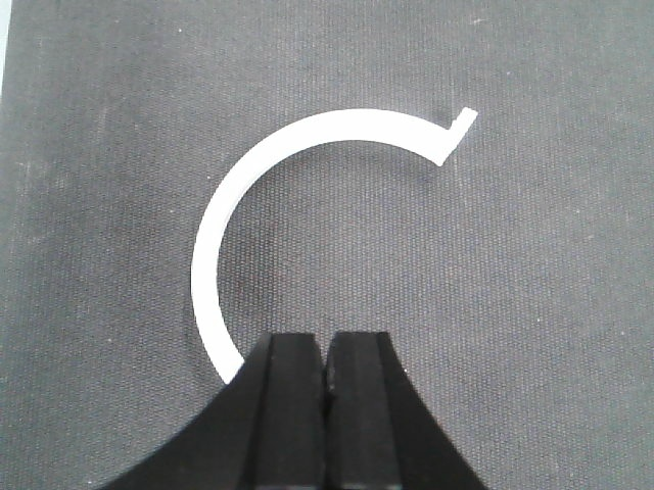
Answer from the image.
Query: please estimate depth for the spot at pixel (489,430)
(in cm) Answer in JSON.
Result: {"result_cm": 25.0}
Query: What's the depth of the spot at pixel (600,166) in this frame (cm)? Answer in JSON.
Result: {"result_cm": 28.1}
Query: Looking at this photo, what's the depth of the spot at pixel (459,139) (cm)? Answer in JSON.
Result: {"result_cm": 27.2}
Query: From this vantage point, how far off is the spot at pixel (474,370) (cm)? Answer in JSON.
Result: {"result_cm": 25.5}
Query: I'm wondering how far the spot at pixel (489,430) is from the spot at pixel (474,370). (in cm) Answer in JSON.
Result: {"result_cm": 2.9}
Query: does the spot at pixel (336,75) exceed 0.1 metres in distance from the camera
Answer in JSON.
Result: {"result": true}
